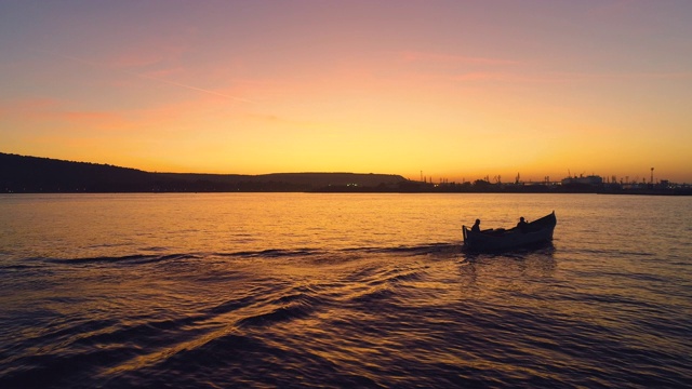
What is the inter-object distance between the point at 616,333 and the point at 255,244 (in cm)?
3835

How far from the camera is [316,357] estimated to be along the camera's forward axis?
50.5ft

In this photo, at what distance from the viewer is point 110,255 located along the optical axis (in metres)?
39.7

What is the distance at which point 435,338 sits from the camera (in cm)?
1736

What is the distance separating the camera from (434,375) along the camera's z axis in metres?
13.9

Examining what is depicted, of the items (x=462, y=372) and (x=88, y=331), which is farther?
(x=88, y=331)

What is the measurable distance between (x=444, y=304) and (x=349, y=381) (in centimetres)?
1088

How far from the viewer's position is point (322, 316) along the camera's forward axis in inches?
807

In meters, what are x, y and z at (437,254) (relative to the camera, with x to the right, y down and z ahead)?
(8.89, 5.84, 41.84)

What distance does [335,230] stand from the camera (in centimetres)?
6756

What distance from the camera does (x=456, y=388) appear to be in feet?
42.6

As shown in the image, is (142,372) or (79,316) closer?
(142,372)

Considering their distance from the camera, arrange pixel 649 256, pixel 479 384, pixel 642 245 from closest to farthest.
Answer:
pixel 479 384
pixel 649 256
pixel 642 245

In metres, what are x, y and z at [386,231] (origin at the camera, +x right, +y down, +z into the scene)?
(6.19, 5.69, 65.62)

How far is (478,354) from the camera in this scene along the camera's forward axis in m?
15.6

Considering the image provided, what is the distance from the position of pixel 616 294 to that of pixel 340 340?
18100 mm

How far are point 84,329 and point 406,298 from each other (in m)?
15.5

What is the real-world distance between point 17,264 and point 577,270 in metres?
44.3

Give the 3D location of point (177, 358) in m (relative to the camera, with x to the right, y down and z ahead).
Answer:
(-5.89, 5.74, 15.08)

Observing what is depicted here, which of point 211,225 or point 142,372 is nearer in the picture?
point 142,372

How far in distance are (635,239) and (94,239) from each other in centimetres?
6894

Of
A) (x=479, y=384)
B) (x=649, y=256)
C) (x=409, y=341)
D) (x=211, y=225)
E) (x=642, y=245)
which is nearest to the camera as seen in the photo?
(x=479, y=384)

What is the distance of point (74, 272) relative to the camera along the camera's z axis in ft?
102
